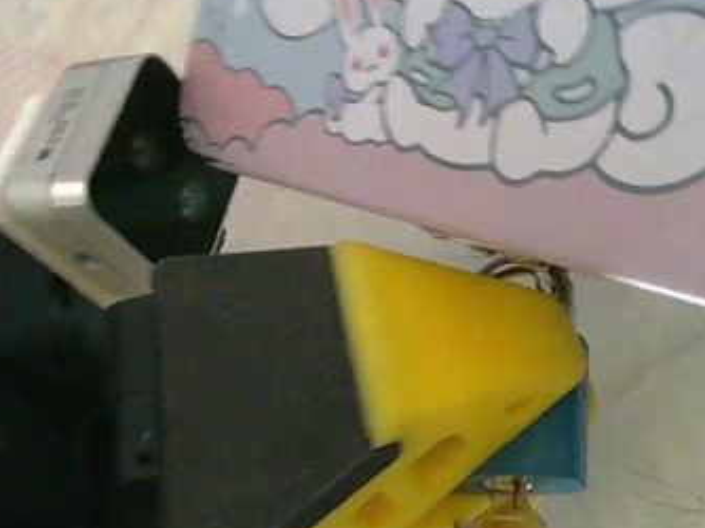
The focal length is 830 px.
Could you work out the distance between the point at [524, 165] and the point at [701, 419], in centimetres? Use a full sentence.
The real-world distance between the point at [524, 165] and the point at [701, 419] is approximately 8.3 cm.
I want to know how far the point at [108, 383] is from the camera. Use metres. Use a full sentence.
Along the camera's viewing axis, the point at [108, 383] is 0.139 m out.
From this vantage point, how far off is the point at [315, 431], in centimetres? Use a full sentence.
The range from the camera to the point at [315, 431] is 11.2 cm.
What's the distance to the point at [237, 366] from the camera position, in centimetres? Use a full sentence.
The camera is separated from the point at [237, 366] by 12.3 cm.
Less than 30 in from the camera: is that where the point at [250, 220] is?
yes
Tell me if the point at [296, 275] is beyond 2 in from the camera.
yes
